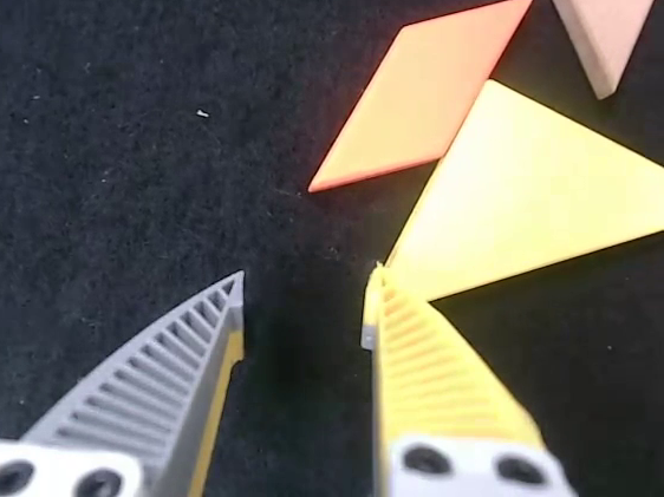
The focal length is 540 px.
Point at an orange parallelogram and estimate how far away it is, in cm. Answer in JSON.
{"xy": [422, 90], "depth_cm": 14.1}
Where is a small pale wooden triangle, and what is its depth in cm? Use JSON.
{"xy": [611, 7], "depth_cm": 14.2}
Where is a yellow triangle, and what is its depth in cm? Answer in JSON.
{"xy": [534, 202], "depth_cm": 13.4}
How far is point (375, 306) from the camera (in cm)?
11.7
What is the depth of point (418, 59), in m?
0.142
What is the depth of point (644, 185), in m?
0.134
